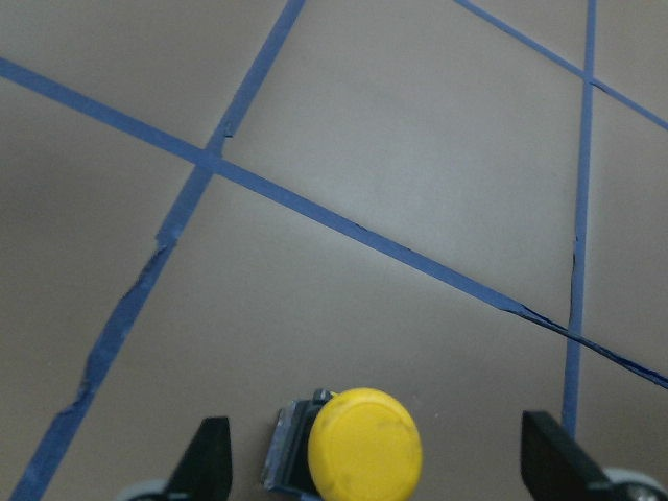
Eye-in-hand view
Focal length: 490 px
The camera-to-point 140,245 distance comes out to 228 mm.
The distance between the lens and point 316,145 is 285 mm.
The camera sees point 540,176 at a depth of 345 mm.
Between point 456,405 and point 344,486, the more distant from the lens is point 456,405.
